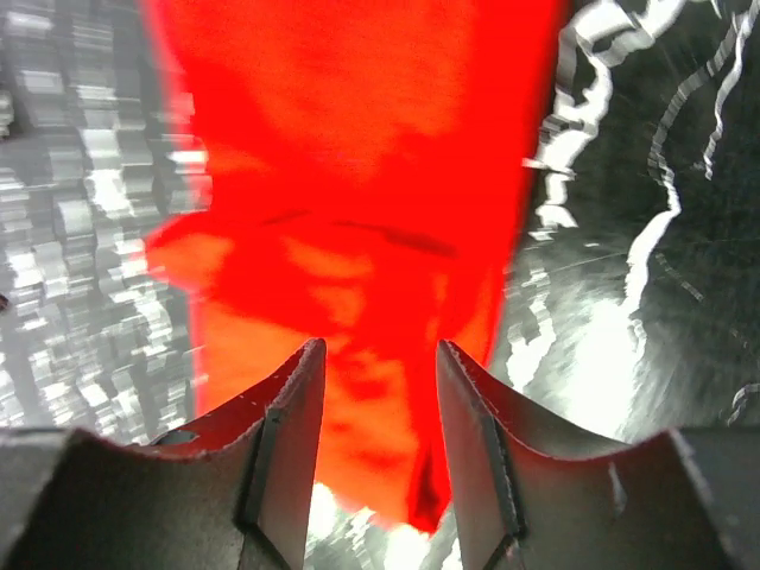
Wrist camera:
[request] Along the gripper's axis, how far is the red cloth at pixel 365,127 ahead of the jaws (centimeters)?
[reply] 11.3 centimeters
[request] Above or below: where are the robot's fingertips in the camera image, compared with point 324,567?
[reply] above
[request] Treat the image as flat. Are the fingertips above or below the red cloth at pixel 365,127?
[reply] below
